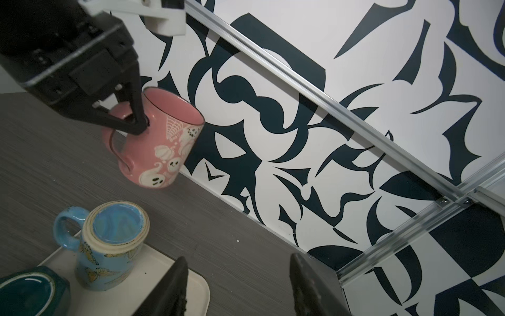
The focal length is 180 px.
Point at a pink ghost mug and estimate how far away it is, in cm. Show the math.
Position in the image: (153, 155)
Endpoints: (126, 177), (171, 93)
Span in pixels = √((171 − 126)² + (177 − 93)²) = 95 px
Real span ≈ 13.2 cm
Distance from the camera = focal length × real span ÷ span in pixels = 180 × 13.2 ÷ 95 = 25.0 cm
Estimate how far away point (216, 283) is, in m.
0.392
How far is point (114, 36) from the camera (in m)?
0.112
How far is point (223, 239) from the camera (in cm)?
48.5
